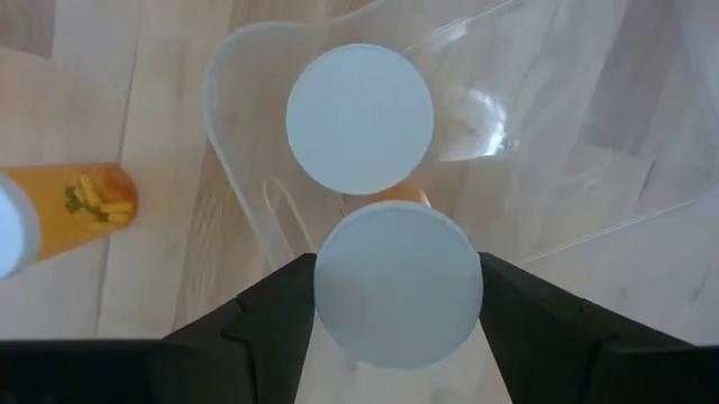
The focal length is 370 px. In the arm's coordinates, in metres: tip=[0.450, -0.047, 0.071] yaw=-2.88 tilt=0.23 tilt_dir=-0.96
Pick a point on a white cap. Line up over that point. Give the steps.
White cap: pixel (18, 214)
Where the gripper would land: (396, 265)
Error right in the picture ≈ -0.136 m
Error up in the picture ≈ 0.011 m
Picture right, in the arm's axes = (cos(yaw), sin(yaw)) = (cos(-2.88), sin(-2.88)) = (-0.966, -0.259)
Picture up, in the arm's axes = (-sin(yaw), cos(yaw)) = (0.259, -0.966)
Move = error right · picture right + error up · picture up = -0.136 · (-0.966, -0.259) + 0.011 · (0.259, -0.966) = (0.134, 0.025) m
Target = tip + move = (0.450, -0.047) + (0.134, 0.025) = (0.584, -0.022) m
Length of the move = √(0.134² + 0.025²) = 0.136 m
Lined up to begin with (within 0.02 m)? 0.136 ≥ 0.02, so no
